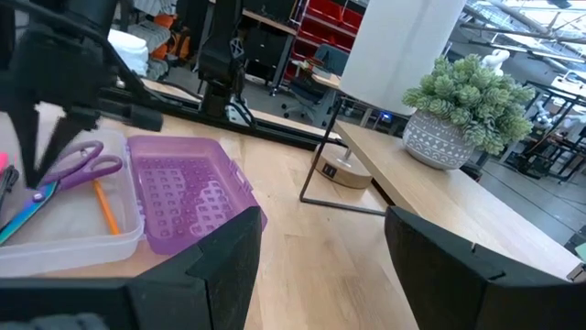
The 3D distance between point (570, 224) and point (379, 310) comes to 161.9 inches.
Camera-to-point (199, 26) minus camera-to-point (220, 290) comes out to 125.7 inches.
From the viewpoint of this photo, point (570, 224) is 125.9 inches away.
